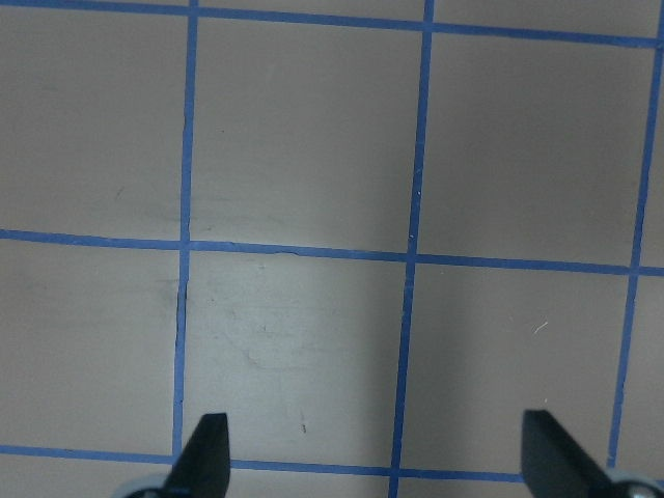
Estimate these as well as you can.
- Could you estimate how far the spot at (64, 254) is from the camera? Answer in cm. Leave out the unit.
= 51
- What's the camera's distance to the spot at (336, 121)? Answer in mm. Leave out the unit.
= 500
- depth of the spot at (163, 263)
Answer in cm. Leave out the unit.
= 51
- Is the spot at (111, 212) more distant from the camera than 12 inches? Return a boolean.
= true
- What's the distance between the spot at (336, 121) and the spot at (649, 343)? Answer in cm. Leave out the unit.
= 42
